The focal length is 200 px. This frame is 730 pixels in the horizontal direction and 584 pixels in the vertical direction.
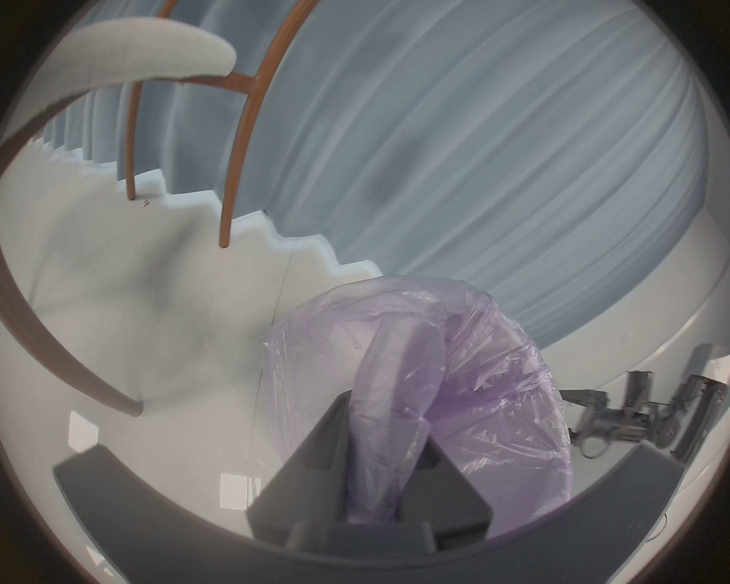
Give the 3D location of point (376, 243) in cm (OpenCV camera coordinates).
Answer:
(3.8, -16.4, 64.1)

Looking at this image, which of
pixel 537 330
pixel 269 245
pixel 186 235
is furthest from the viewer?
pixel 537 330

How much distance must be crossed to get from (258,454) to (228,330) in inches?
9.50

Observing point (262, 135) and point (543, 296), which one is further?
point (543, 296)

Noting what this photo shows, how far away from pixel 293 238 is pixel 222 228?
23.6cm

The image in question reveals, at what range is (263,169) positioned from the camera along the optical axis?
41.9cm

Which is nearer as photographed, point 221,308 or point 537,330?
point 221,308

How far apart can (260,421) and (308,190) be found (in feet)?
1.67

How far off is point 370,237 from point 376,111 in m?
0.33

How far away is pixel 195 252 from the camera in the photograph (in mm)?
379

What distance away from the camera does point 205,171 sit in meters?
0.40

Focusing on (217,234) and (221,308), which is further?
(217,234)

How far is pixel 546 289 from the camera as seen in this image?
0.80 metres

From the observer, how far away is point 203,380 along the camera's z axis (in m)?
0.27

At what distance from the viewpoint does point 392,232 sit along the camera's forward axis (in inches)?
25.32

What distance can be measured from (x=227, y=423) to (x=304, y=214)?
1.682 feet

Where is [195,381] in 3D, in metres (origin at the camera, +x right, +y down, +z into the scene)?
(-0.296, 0.156, 0.258)

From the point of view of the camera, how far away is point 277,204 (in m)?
0.48

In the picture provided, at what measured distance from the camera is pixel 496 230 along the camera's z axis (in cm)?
58.5

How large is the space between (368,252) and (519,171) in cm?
52.7

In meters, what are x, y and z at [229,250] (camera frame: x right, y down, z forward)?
(-0.352, -0.109, 0.444)

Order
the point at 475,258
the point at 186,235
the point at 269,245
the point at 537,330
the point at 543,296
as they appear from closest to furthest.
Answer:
the point at 186,235 < the point at 269,245 < the point at 475,258 < the point at 543,296 < the point at 537,330

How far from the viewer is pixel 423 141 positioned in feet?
1.23
